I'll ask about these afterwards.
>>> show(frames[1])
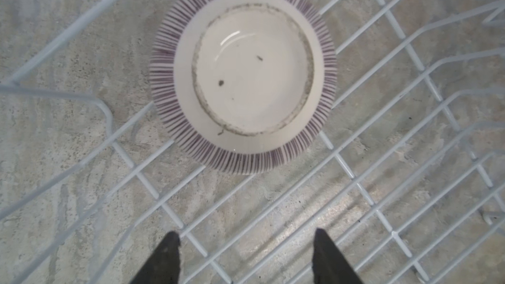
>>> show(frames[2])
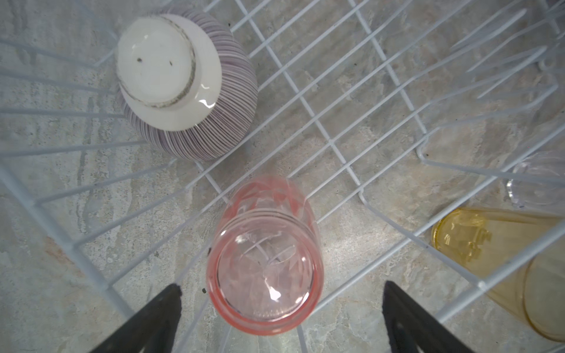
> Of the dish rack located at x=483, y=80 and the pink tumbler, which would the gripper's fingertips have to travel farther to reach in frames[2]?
The dish rack.
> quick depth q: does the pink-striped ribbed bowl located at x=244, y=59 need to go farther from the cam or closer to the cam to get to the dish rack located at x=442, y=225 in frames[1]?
Farther.
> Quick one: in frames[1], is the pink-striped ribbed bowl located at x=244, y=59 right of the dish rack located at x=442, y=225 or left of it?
Left.
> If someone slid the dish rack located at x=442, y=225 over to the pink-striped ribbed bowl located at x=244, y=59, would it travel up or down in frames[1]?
Up.
